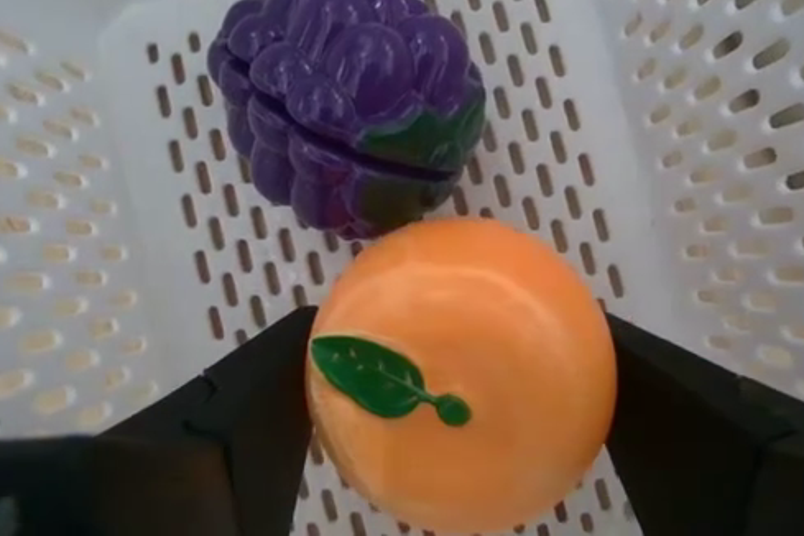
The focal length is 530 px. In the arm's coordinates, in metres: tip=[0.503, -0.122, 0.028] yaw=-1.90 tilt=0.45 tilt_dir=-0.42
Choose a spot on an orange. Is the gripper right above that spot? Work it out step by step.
Orange: pixel (457, 296)
Spot straight below the gripper: (461, 337)
Gap right in the picture ≈ -0.005 m
Gap up in the picture ≈ 0.009 m
Picture right, in the arm's axes = (cos(yaw), sin(yaw)) = (cos(-1.90), sin(-1.90)) = (-0.323, -0.946)
Picture up, in the arm's axes = (-sin(yaw), cos(yaw)) = (0.946, -0.323)
Move = gap right * picture right + gap up * picture up = -0.005 * (-0.323, -0.946) + 0.009 * (0.946, -0.323) = (0.010, 0.002) m
New position = tip + move = (0.503, -0.122) + (0.010, 0.002) = (0.513, -0.120) m
Distance to move = sqrt(0.010^2 + 0.002^2) = 0.010 m
Lined up (within 0.02 m)? 0.010 < 0.02, so yes
